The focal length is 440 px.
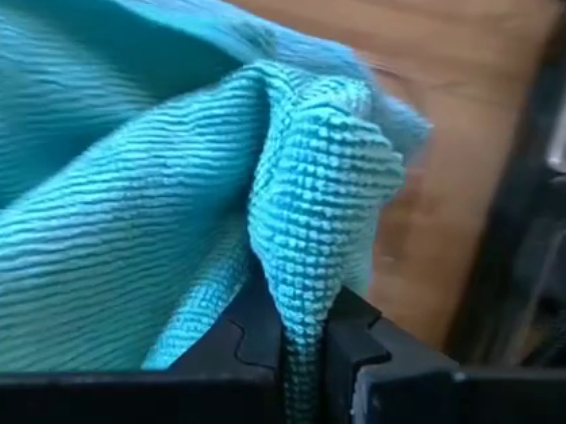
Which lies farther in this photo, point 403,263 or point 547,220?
point 403,263

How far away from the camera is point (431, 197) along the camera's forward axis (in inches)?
7.78

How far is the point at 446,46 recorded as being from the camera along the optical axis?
0.184 m

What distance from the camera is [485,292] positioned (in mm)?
197

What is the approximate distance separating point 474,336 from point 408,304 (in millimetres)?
30

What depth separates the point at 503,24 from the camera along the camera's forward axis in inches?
7.33

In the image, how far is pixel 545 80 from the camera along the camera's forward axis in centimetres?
18.8

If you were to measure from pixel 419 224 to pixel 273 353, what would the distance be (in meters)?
0.151

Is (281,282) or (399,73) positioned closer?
(281,282)

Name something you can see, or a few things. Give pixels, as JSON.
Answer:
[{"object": "teal towel", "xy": [314, 218]}]

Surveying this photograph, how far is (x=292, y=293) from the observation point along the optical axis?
0.077m

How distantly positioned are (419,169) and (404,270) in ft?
0.152

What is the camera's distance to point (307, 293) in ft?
0.253

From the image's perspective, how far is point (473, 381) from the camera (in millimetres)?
36

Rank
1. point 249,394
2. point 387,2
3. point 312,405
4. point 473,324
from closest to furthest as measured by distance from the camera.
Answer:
point 249,394 < point 312,405 < point 387,2 < point 473,324

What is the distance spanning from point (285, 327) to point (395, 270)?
13.9 cm

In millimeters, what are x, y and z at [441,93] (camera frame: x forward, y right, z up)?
(188, 66, 50)

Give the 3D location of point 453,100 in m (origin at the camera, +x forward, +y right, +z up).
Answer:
(0.190, 0.072, 0.047)
